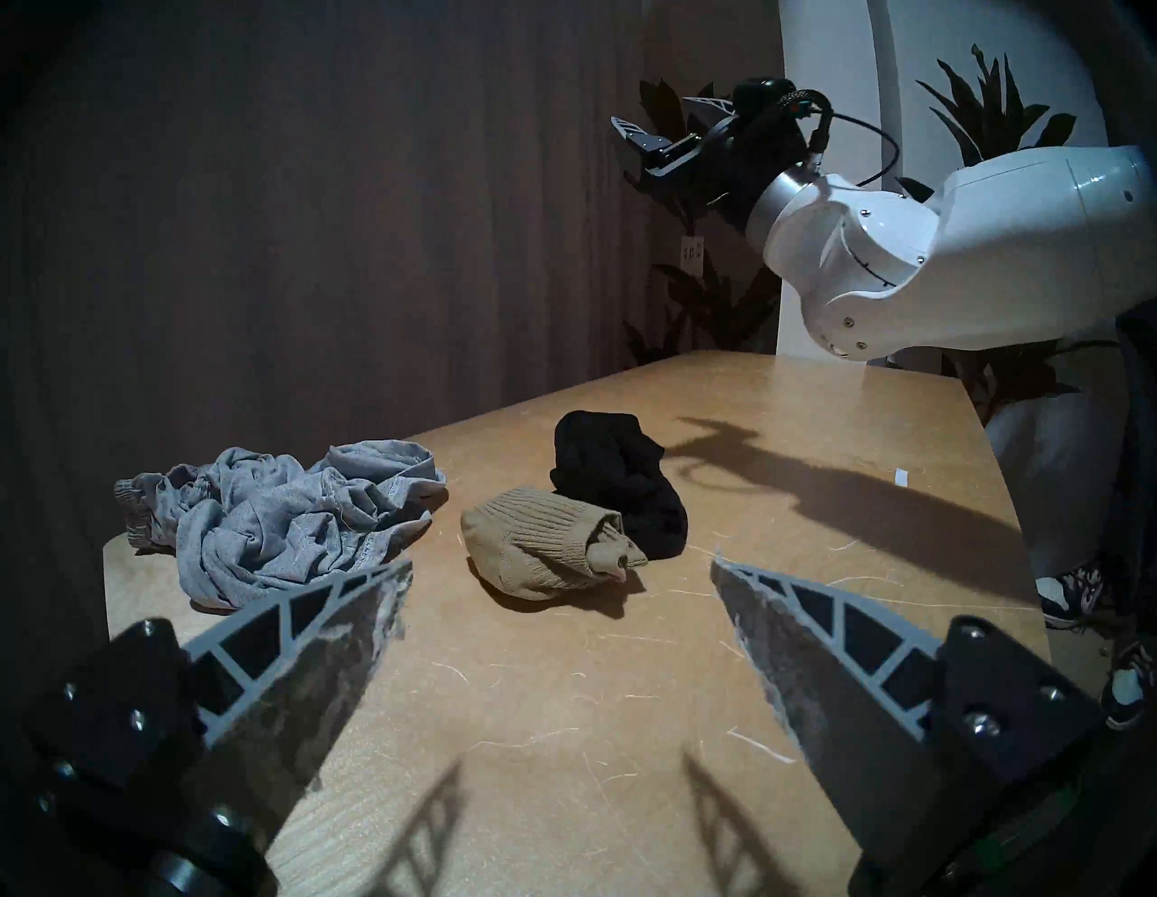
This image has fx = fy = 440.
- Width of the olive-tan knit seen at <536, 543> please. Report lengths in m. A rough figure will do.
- 0.06 m
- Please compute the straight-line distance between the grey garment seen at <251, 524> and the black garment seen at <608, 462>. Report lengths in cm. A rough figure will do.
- 23 cm
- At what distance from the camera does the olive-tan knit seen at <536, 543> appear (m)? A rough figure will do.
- 0.24 m
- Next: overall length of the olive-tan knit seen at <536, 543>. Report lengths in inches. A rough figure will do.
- 4 in
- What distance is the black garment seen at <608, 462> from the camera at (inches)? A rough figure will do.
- 12 in
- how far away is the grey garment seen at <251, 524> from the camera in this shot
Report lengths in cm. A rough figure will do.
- 25 cm
